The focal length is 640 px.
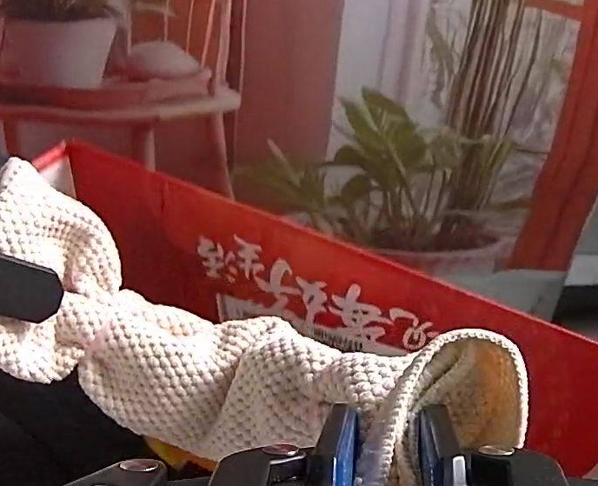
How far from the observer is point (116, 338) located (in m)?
0.20

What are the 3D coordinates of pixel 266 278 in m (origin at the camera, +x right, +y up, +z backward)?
(-0.015, -0.016, -0.290)

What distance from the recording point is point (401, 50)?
0.73 m

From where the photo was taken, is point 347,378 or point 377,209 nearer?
point 347,378

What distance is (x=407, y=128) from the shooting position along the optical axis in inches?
30.95

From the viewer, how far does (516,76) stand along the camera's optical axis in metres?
0.74

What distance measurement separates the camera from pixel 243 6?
701 mm

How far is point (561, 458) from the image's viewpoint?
249 millimetres

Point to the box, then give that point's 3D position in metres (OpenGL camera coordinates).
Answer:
(588, 389), at (0.111, -0.057, -0.229)

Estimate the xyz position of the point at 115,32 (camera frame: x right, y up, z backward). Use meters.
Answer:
(-0.219, 0.244, -0.711)

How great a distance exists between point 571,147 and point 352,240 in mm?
320

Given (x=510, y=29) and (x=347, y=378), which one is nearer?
(x=347, y=378)

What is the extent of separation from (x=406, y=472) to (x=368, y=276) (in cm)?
13.5

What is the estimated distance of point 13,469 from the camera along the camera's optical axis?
257mm

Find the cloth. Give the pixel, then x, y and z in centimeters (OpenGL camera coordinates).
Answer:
(210, 366), at (-2.5, -3.4, -18.0)

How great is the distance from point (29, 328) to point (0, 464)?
0.314ft

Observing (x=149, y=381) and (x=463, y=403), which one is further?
(x=149, y=381)

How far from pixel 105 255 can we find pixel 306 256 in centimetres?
8.5

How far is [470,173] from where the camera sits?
0.82 metres
